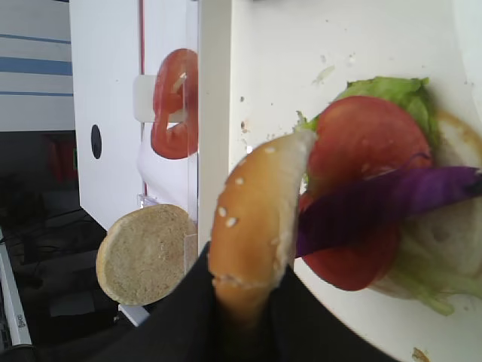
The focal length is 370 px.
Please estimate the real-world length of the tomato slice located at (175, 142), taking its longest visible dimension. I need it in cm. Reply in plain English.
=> Best guess, 9.0 centimetres.
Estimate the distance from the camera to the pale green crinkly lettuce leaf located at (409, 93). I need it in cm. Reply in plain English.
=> Estimated at 15.8 centimetres.
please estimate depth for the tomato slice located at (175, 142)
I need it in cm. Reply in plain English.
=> That's 31.4 centimetres.
